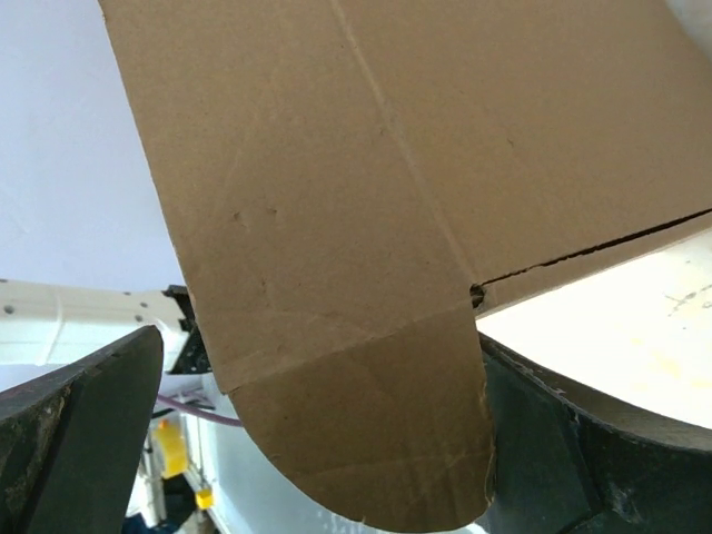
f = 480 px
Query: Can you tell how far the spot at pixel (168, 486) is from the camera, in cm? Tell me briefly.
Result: Maybe 115.5 cm.
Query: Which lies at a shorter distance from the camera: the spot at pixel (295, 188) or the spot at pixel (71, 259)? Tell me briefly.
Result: The spot at pixel (295, 188) is closest.
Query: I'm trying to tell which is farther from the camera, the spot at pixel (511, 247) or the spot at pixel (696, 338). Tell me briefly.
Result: I'd go with the spot at pixel (696, 338).
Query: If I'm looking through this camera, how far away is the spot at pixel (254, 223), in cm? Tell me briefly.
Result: The spot at pixel (254, 223) sits about 11.4 cm away.
